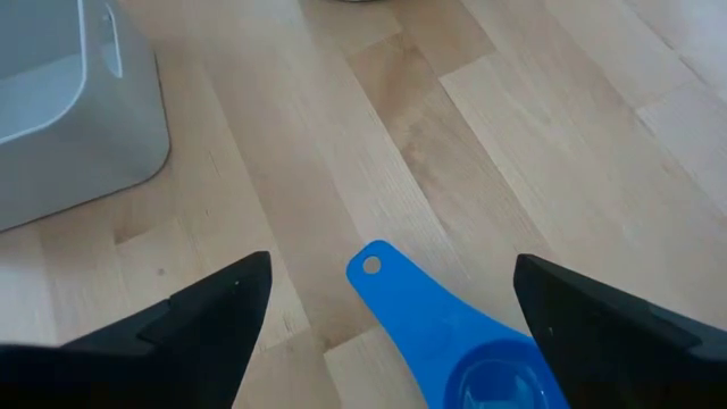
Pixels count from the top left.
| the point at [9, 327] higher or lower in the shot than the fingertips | lower |
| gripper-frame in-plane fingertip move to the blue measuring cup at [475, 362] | 43 mm right / 78 mm down |
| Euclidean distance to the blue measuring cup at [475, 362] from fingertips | 98 mm |
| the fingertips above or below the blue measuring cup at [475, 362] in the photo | above |
